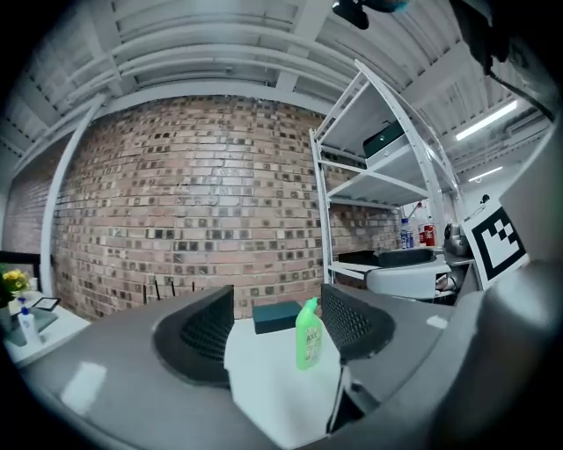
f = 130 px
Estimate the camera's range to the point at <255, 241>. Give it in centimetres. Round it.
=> about 69 centimetres
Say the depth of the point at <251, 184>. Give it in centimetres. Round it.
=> about 74 centimetres
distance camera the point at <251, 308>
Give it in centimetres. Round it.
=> about 62 centimetres
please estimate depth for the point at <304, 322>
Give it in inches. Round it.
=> about 12 inches
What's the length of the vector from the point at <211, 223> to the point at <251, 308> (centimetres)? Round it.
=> about 49 centimetres
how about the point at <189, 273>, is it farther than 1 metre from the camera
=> no
